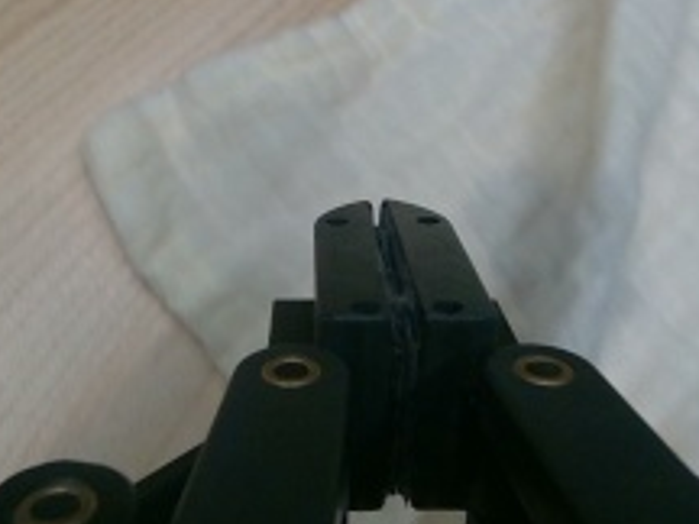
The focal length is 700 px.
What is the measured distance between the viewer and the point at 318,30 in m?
0.158

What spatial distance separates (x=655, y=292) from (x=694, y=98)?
0.050 metres

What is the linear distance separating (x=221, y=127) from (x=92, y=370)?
0.056 meters

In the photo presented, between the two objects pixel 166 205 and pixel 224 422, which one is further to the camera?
pixel 166 205

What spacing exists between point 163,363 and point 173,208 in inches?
1.23

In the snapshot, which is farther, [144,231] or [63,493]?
[144,231]

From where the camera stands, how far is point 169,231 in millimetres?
138

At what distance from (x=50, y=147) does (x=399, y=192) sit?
7.2cm

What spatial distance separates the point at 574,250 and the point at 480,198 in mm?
22

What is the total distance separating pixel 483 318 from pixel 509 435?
0.62 inches

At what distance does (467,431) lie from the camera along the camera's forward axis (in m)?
0.082

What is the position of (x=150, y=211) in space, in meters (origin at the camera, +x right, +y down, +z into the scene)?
(-0.040, -0.010, 0.139)

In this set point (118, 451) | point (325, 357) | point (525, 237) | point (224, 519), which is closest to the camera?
point (224, 519)

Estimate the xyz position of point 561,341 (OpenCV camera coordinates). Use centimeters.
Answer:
(4.1, 1.6, 13.9)

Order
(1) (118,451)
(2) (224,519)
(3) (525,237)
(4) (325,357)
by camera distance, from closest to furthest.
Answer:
(2) (224,519) < (4) (325,357) < (1) (118,451) < (3) (525,237)

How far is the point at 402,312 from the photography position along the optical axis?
89 mm

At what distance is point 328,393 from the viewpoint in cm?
7.2

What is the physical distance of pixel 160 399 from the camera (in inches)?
4.99

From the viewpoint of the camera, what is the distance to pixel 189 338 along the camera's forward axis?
131 mm

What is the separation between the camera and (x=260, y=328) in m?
0.133

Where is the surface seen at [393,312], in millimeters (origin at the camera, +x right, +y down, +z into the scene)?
(5, 6, 89)

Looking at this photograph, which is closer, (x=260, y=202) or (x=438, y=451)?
(x=438, y=451)

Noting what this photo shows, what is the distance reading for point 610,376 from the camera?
13.8cm
